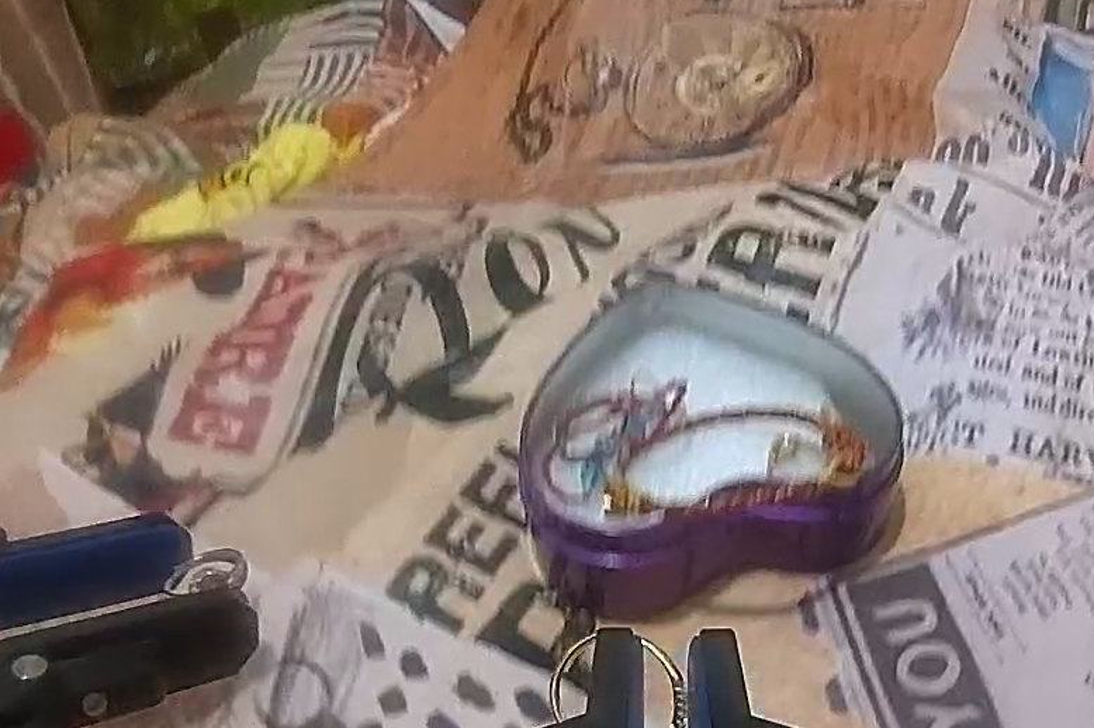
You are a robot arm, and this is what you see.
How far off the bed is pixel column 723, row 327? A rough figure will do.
3 cm.

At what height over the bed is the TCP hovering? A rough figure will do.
7 cm.

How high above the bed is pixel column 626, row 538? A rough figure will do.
3 cm.

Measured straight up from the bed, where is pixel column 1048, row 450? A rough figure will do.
0 cm.

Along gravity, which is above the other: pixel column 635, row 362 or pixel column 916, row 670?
Pixel column 635, row 362.

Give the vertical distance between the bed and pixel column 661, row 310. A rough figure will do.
3 cm.

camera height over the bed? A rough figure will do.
19 cm.

